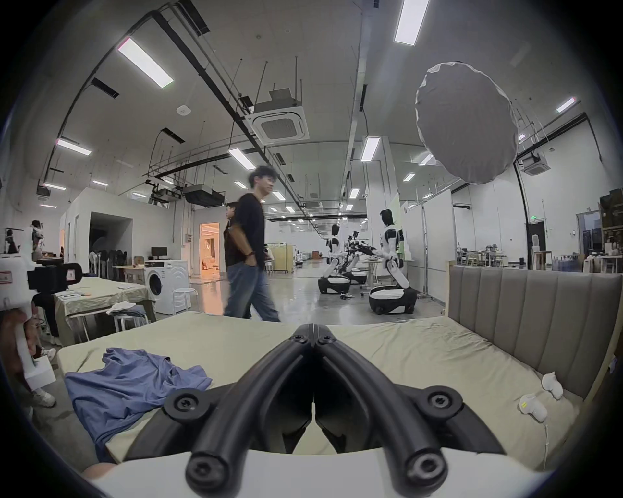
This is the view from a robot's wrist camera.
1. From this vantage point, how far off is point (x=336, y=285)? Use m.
4.021
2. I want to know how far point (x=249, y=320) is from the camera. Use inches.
46.5
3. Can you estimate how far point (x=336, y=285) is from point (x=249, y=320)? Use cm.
302.6
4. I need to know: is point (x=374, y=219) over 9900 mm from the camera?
Nope.
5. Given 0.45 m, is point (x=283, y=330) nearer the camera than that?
Nope.
